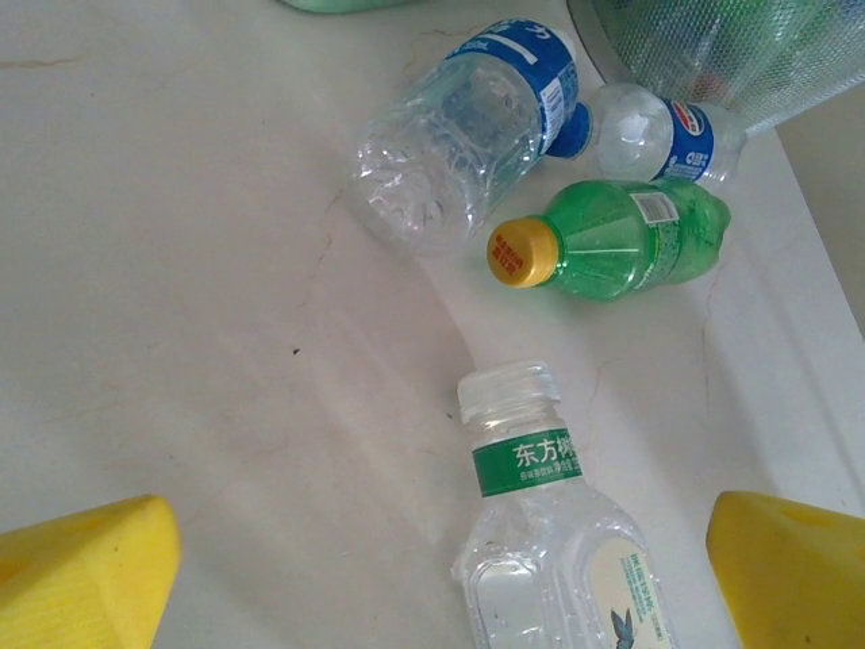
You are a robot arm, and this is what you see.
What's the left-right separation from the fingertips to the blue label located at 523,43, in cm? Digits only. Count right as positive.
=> +3.7
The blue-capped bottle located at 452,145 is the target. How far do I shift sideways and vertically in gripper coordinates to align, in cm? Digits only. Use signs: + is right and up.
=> +0.4, +4.7
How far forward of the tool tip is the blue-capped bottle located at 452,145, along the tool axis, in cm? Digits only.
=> 13.4
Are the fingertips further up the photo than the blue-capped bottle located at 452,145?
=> no
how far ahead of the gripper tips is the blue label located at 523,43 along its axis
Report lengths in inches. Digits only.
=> 7.6
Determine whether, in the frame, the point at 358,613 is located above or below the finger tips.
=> below
